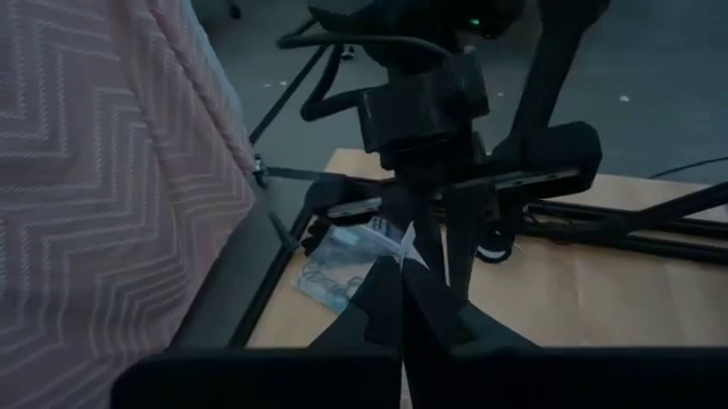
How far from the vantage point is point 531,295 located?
22.16 inches

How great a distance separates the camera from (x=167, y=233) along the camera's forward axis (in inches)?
45.16

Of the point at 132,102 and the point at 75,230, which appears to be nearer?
the point at 75,230

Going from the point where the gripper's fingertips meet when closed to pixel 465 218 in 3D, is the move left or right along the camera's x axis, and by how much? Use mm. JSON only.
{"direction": "right", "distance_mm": 49}

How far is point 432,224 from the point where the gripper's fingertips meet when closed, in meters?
0.13

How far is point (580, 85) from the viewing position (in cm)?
227.3

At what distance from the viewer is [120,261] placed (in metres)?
1.00

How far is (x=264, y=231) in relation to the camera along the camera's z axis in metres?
1.63

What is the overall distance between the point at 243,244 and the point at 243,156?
0.39m

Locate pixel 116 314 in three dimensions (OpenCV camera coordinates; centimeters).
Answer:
(-70.9, 30.3, 103.5)

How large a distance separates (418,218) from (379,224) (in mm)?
438

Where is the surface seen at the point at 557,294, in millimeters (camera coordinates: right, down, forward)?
(293, 133, 559)

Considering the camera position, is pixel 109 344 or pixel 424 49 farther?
pixel 109 344

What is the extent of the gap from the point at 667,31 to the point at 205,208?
3.28 metres

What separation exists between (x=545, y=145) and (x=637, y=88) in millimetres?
2584

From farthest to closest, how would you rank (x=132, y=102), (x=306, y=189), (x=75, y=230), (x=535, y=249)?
1. (x=306, y=189)
2. (x=132, y=102)
3. (x=75, y=230)
4. (x=535, y=249)

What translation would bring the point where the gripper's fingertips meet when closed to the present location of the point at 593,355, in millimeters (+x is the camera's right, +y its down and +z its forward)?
(12, -5, -74)

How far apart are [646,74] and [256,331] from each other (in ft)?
9.06

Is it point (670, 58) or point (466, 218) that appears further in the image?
point (670, 58)

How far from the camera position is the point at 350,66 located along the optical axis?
110.93 inches

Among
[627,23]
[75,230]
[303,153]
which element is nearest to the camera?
[75,230]

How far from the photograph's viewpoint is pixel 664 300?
1.749ft

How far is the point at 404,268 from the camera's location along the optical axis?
9.5 centimetres

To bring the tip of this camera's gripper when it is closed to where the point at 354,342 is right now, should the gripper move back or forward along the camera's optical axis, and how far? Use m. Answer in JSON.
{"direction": "back", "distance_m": 0.050}

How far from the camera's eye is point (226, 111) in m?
1.32

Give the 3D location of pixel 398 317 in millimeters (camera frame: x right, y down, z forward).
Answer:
(6, 21, 69)

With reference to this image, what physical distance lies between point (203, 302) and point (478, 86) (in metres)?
1.46
